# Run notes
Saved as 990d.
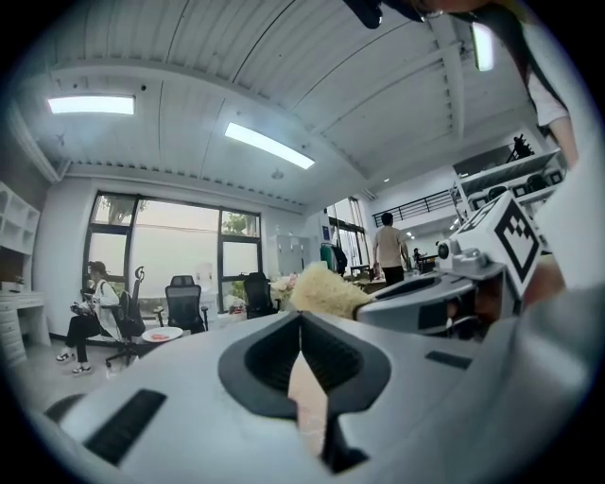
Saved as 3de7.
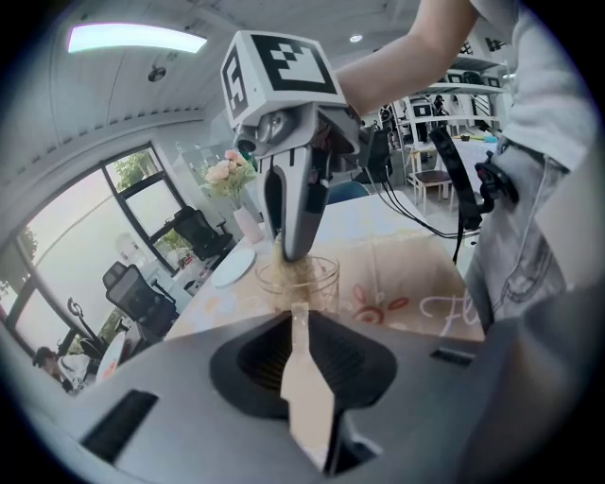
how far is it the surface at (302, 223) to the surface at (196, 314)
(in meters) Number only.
0.37

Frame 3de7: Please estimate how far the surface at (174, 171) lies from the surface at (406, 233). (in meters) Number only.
2.92

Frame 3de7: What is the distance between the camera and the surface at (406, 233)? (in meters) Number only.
0.24

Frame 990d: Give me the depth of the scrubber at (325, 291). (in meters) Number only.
0.13

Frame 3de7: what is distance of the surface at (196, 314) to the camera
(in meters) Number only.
0.29

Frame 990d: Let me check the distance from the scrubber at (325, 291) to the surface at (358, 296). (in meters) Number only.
0.03

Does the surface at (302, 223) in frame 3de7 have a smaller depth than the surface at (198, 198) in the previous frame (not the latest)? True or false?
true

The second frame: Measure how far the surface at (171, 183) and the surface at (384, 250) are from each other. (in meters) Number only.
3.06

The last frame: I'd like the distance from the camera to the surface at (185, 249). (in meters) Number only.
1.95

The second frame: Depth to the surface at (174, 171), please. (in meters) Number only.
1.73

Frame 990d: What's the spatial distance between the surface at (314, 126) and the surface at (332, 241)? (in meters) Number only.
3.35

